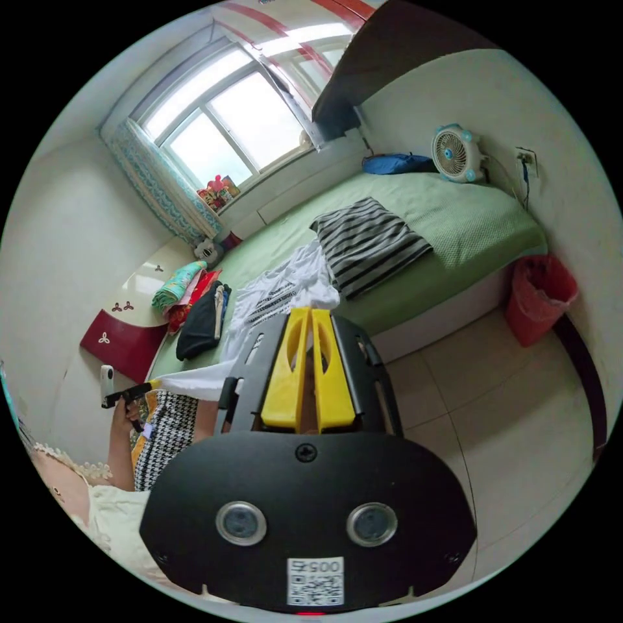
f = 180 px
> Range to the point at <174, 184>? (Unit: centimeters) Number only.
125
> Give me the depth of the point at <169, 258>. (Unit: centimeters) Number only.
147
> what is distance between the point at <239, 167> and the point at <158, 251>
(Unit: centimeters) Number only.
127
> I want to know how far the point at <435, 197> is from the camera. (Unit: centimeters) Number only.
51
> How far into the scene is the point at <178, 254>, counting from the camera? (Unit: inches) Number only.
63
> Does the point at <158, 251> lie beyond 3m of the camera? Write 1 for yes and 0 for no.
0
